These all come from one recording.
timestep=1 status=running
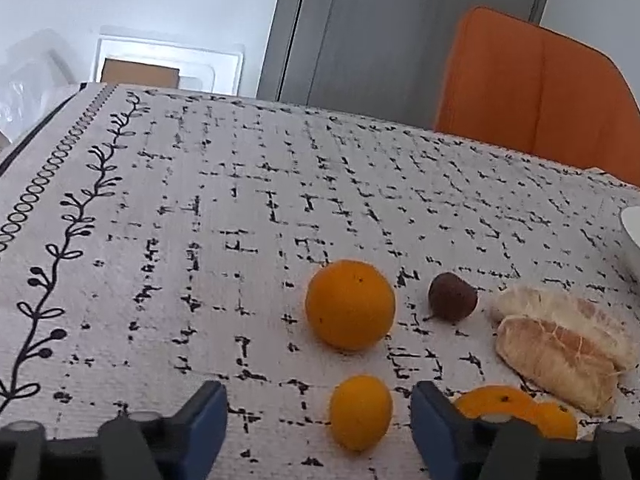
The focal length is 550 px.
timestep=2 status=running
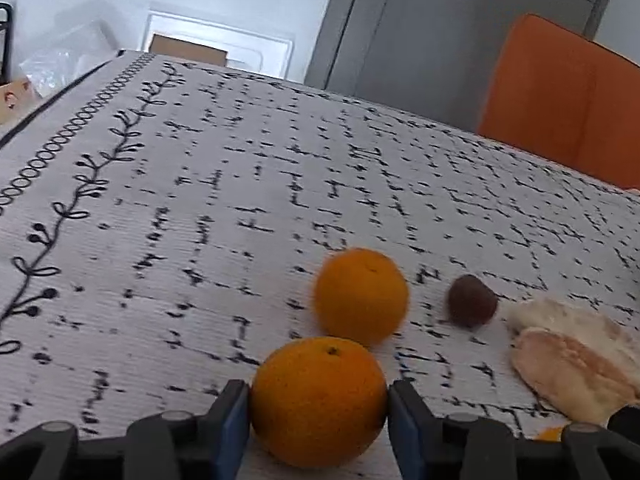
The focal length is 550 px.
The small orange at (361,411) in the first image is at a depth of 18.3 cm.
